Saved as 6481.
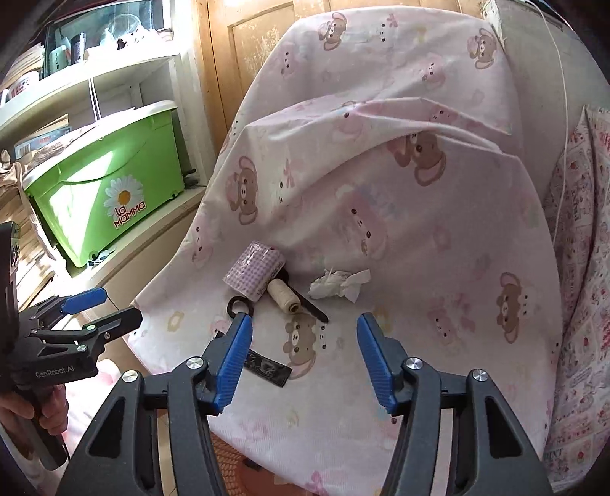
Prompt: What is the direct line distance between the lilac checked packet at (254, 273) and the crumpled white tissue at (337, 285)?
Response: Approximately 0.104 m.

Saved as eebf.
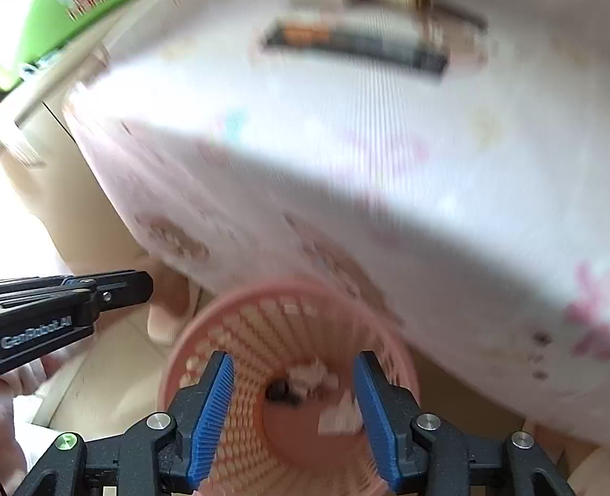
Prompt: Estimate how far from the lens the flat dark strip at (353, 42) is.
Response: Approximately 0.133 m.

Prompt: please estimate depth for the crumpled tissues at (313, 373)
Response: Estimated at 0.463 m.

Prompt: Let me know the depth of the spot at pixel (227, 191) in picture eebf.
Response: It's roughly 0.143 m from the lens.

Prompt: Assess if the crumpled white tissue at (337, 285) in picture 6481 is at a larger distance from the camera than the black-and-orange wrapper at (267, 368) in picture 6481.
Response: Yes.

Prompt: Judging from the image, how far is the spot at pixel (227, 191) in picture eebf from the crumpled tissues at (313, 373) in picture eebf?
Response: Around 0.387 m, point to point.

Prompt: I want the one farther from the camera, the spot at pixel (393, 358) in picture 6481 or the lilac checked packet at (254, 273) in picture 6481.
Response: The more distant is the lilac checked packet at (254, 273) in picture 6481.

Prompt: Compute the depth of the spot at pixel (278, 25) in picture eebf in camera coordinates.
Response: Around 0.155 m.

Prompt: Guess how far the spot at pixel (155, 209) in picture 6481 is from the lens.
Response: Looks like 0.546 m.

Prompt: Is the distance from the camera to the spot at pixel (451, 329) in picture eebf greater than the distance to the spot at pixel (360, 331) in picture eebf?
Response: No.

